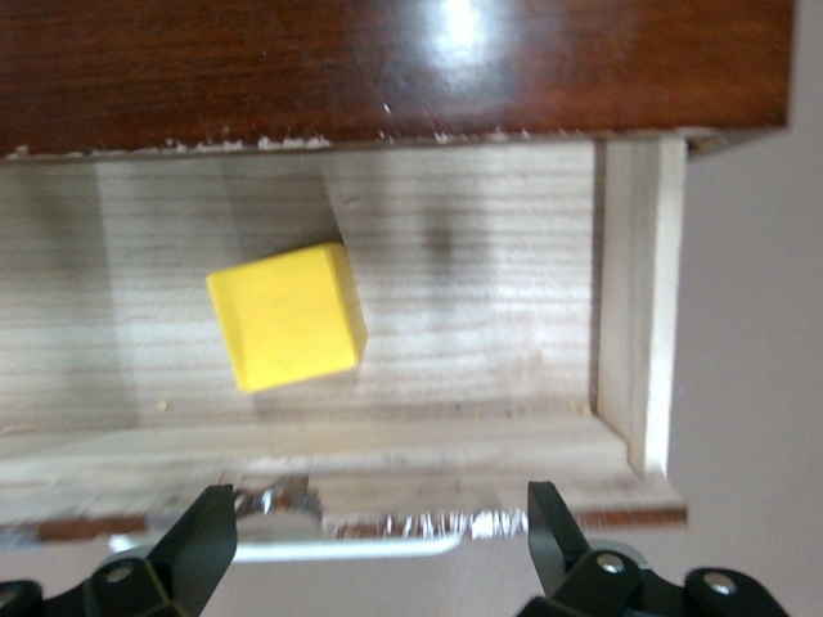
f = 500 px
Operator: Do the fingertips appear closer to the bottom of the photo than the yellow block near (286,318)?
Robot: Yep.
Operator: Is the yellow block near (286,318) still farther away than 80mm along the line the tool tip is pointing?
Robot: nope
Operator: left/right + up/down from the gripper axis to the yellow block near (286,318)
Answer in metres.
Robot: The alignment correction needed for the yellow block near (286,318) in the gripper's frame is 0.039m to the left and 0.053m up.
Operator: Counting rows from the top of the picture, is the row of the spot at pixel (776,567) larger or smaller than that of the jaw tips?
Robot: The row number is larger for the spot at pixel (776,567).
